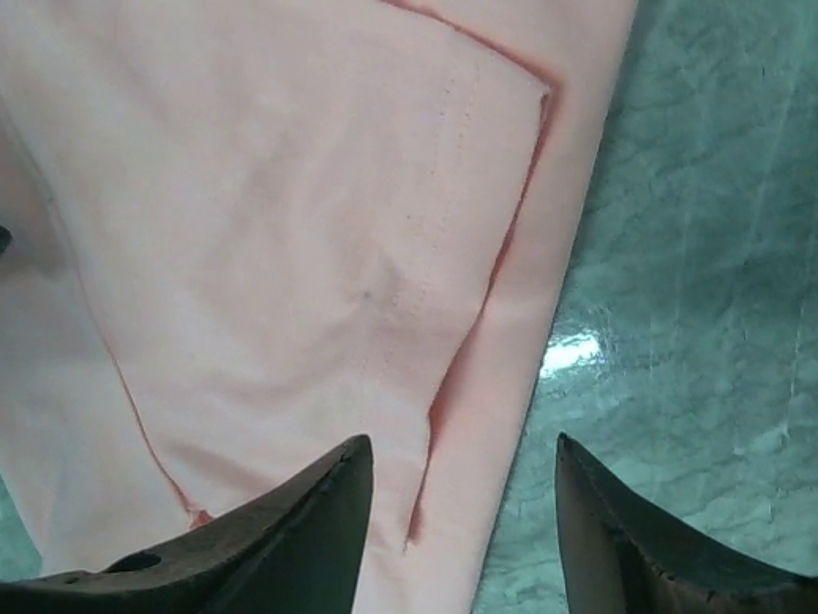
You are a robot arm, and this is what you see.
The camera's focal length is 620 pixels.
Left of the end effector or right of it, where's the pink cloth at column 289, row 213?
left
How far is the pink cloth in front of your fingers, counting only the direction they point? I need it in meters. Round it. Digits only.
0.08
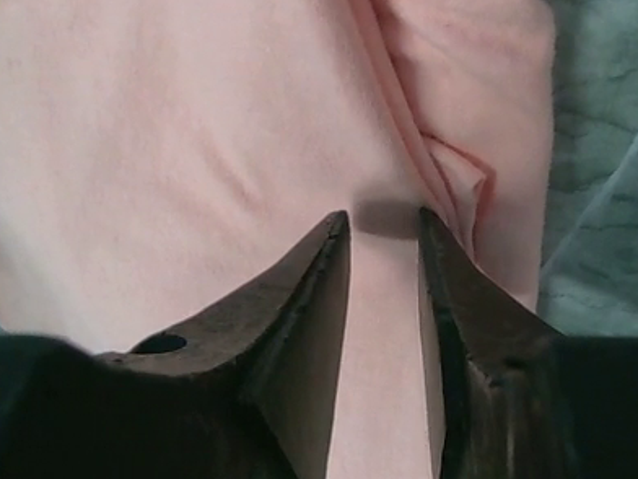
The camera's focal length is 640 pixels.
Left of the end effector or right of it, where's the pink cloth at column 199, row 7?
left
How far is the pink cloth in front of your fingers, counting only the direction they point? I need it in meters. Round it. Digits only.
0.04
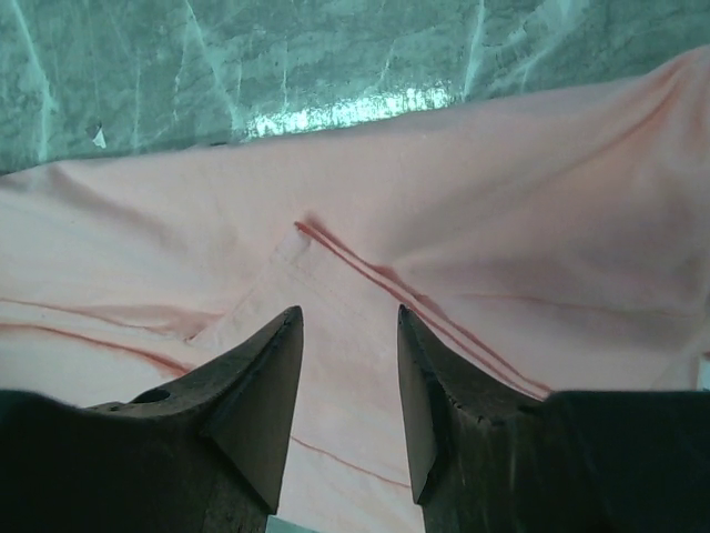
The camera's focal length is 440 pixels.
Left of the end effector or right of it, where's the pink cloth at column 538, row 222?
right
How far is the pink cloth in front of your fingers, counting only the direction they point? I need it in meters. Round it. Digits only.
0.04
